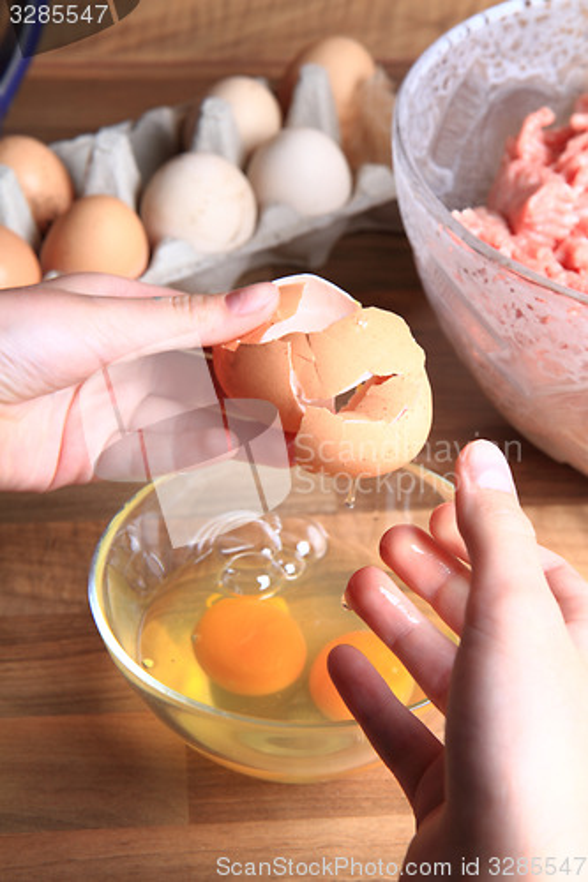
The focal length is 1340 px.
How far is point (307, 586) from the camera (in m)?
0.431
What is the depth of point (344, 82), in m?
0.606
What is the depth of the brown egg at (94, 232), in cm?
52.2
